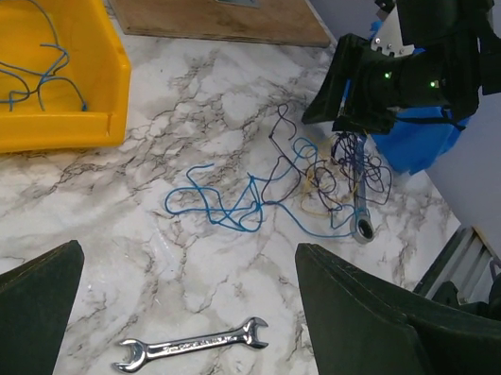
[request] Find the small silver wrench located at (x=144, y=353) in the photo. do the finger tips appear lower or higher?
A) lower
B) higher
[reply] B
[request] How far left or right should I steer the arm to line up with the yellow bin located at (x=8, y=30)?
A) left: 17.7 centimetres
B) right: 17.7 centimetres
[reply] A
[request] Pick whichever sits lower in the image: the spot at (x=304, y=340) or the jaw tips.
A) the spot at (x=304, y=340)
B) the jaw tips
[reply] A
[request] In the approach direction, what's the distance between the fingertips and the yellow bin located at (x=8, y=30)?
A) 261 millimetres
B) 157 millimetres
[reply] A
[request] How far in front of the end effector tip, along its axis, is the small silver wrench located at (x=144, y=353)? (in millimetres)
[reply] 14 millimetres
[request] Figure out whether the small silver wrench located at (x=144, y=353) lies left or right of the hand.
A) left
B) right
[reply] A
